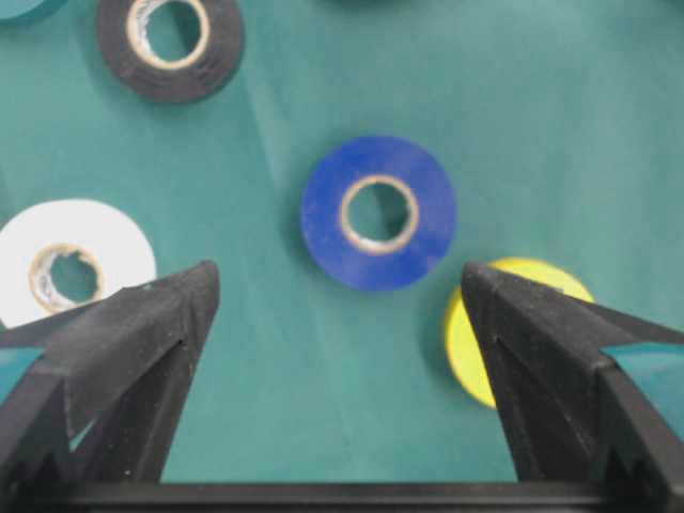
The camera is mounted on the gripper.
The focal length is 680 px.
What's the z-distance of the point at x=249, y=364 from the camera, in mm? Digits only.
354
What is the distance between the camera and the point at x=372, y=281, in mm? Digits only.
330
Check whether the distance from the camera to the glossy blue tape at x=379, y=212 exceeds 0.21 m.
yes
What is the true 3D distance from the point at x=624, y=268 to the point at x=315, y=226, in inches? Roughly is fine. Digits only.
6
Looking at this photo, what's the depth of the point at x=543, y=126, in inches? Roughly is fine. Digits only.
13
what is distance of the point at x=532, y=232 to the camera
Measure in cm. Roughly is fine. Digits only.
34
